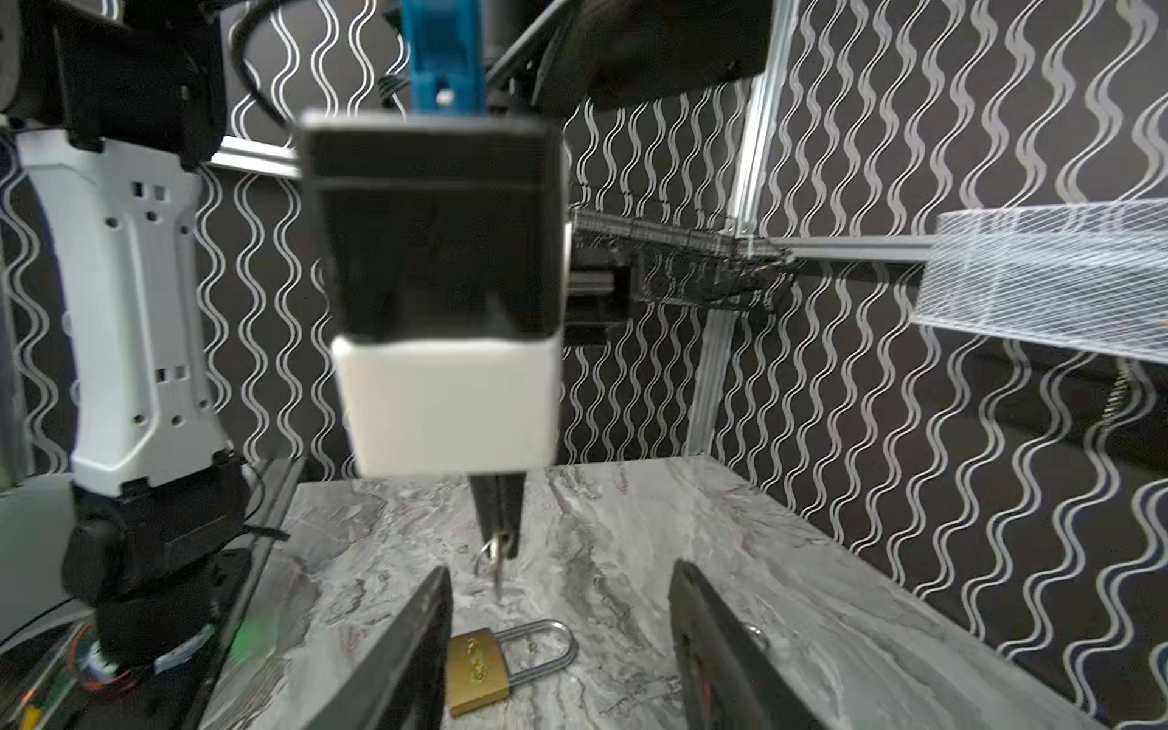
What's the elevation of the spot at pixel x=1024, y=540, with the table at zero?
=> 0.101 metres.
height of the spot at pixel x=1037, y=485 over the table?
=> 0.159 metres.
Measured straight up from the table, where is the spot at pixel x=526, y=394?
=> 0.297 metres.
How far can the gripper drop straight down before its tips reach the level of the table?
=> 0.245 metres.
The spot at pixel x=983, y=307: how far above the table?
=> 0.324 metres.
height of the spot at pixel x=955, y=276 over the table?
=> 0.350 metres.
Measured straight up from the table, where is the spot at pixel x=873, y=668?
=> 0.000 metres.
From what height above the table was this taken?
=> 0.313 metres.
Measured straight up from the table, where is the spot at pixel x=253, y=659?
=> 0.000 metres.
